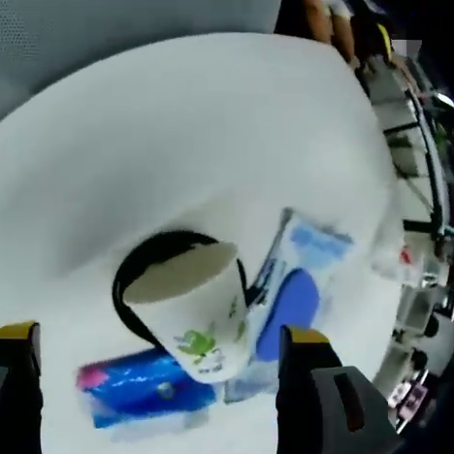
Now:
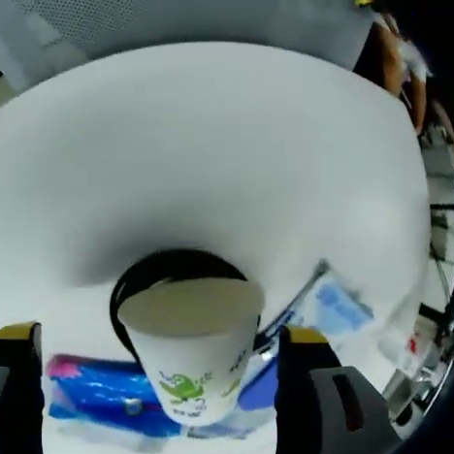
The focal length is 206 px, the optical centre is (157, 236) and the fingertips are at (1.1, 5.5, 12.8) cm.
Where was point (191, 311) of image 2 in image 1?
[182, 277]
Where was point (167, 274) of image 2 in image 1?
[153, 259]
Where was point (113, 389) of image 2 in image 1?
[143, 380]
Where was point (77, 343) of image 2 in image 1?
[97, 350]
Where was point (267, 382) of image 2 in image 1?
[274, 331]
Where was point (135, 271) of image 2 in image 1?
[125, 267]
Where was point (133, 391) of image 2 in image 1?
[161, 375]
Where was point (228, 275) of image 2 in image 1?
[203, 243]
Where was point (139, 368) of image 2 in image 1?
[159, 350]
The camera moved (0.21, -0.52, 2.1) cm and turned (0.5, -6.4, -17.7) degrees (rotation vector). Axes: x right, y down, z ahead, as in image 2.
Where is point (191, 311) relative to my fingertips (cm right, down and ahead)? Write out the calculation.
Match in image 1: (182, 277)
Lens distortion: too large to triangulate
Depth by eye ≈ 8.7 cm
Right of the camera ≈ 1.6 cm
Down from the camera ≈ 3.4 cm
From the fingertips = (right, down, depth) − fingertips = (1.6, 3.4, 8.7) − (1.1, 5.5, 12.8) = (0.5, -2.1, -4.1) cm
Is that point where the fingertips would close? no
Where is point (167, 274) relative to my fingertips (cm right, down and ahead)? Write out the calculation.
Match in image 1: (153, 259)
Lens distortion: small
With the camera's turn undone = (153, 259) rotated by (-0.5, 6.4, 17.7) degrees = (169, 262)
Parallax in y = 262 − 274 = -12 px
Pixels from centre = 262 − 236 = 26 px
Depth = (focal length × move down − pixels from centre × move ahead) ÷ parallax = (206 × (-0.52) − 26 × 2.1) ÷ (-12) = (-107.12 − 54.6) ÷ (-12) = -161.72 ÷ (-12) = 13.5 cm
Right of the camera = (x − centre x) × depth ÷ focal length = (167 − 157) × 13.5 ÷ 206 = 0.7 cm
Down from the camera = (y − centre y) × depth ÷ focal length = (274 − 236) × 13.5 ÷ 206 = 2.5 cm
From the fingertips = (right, down, depth) − fingertips = (0.7, 2.5, 13.5) − (1.1, 5.5, 12.8) = (-0.4, -3.0, 0.7) cm
Is that point where the fingertips would close? no
